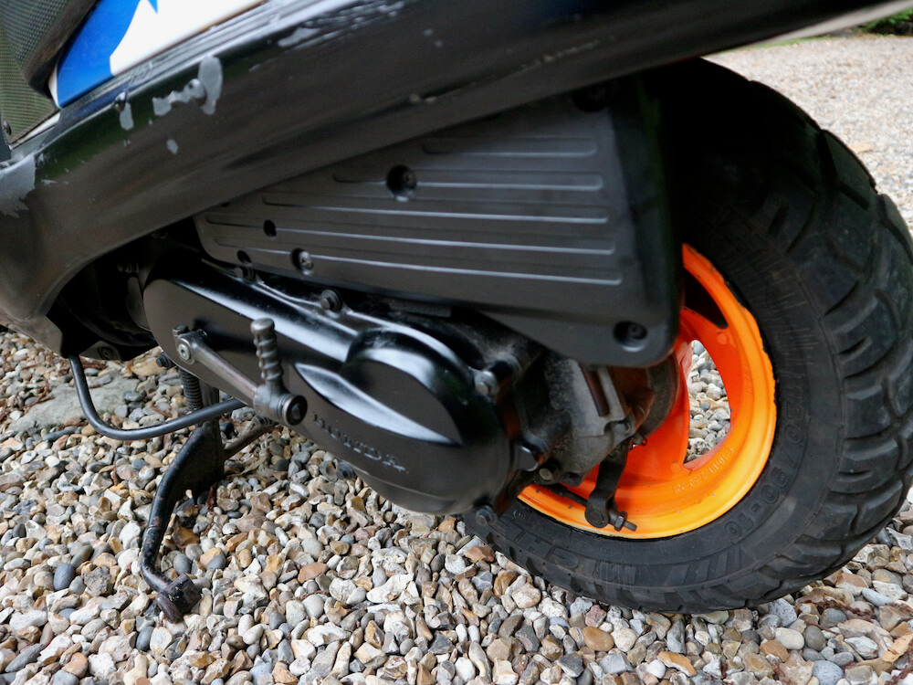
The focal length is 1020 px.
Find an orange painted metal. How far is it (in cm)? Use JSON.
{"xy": [665, 451], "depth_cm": 94.6}
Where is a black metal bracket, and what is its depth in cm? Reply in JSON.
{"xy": [607, 492], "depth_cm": 88.8}
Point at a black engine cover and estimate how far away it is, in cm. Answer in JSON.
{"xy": [491, 226], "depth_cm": 70.0}
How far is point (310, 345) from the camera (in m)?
0.801
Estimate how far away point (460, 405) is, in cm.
74.4
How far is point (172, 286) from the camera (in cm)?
86.9
